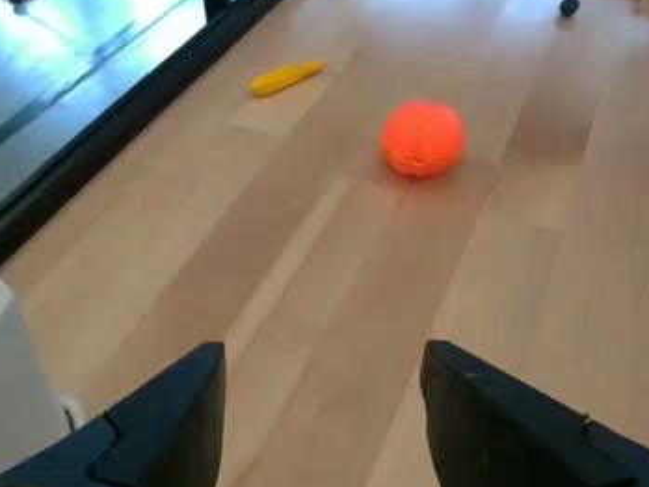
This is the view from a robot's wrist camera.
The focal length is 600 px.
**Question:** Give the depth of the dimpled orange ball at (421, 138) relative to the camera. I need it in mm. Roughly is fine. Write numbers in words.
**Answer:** Three hundred seventy-eight millimetres

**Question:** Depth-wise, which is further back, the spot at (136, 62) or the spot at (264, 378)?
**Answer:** The spot at (136, 62)

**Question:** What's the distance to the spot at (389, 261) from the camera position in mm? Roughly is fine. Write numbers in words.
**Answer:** Three hundred forty-three millimetres

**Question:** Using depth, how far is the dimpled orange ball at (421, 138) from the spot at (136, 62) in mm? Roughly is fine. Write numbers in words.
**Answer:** One thousand nine hundred four millimetres

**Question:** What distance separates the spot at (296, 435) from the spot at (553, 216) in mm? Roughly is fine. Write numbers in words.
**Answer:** Two hundred five millimetres

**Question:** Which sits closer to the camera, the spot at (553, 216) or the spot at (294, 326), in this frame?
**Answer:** The spot at (294, 326)

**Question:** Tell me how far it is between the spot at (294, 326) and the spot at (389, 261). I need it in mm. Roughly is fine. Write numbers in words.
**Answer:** Sixty-nine millimetres

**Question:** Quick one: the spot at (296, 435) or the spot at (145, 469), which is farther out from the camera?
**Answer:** The spot at (296, 435)

